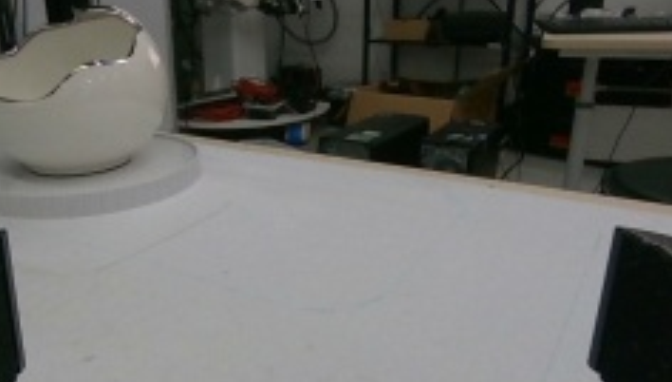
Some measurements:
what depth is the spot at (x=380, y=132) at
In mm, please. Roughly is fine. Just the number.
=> 883
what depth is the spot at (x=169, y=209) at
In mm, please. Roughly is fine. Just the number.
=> 382
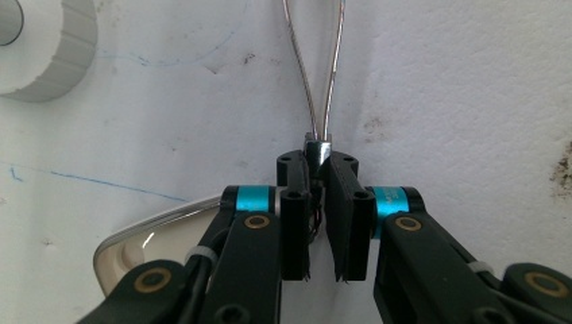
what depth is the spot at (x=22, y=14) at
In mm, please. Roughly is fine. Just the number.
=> 109
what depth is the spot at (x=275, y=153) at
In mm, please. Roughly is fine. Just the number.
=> 115
